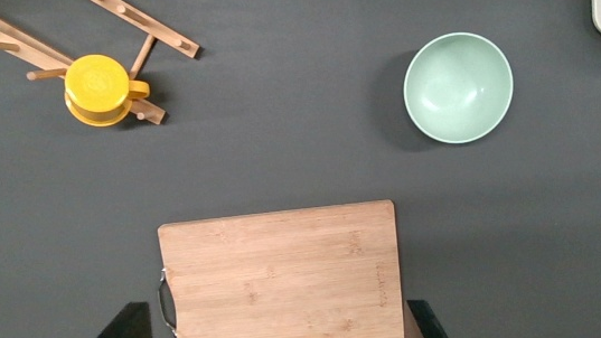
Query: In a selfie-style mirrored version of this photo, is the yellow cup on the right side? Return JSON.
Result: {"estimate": "yes"}
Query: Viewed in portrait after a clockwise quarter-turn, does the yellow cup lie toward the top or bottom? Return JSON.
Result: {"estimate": "top"}
